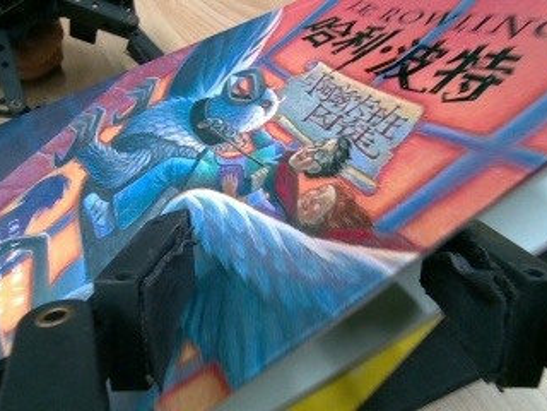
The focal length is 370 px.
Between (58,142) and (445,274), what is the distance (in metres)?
0.162

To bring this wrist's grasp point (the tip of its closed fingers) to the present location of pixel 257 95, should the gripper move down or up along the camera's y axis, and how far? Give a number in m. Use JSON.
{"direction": "up", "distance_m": 0.053}

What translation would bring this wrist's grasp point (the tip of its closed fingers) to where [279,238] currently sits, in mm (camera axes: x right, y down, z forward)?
(-8, 4, 0)

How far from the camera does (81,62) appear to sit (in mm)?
310

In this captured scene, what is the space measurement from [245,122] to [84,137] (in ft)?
0.247

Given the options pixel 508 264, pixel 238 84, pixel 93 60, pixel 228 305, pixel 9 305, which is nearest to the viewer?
pixel 508 264

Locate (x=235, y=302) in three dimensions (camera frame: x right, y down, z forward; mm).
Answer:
(-11, 27, 106)

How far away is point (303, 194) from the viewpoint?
101 mm

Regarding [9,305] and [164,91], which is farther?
[164,91]

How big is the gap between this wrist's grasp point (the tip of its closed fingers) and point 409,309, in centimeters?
4.3

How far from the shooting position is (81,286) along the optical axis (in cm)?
10.3

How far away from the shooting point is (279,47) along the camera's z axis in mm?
172

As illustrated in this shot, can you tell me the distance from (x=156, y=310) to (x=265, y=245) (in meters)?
0.048

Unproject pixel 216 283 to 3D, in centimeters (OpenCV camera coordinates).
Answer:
(-1.5, 2.0, 9.5)

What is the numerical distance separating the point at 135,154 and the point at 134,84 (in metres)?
0.048

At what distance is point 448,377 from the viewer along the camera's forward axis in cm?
12.7

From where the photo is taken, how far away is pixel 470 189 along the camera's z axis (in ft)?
0.271

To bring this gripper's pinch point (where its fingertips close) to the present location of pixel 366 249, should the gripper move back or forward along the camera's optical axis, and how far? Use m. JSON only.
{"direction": "back", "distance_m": 0.022}

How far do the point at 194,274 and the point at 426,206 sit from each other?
5.8cm

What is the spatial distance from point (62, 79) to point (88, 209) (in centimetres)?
22.3

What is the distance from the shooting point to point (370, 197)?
11.0 cm

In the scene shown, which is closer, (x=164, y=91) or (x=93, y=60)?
(x=164, y=91)

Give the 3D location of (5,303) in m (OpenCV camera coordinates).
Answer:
(-0.085, 0.031, 0.118)

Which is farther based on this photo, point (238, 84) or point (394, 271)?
point (238, 84)

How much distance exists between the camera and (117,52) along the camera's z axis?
1.027 ft

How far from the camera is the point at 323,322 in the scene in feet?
0.289

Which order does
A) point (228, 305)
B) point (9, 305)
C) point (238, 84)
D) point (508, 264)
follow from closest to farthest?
1. point (508, 264)
2. point (228, 305)
3. point (9, 305)
4. point (238, 84)
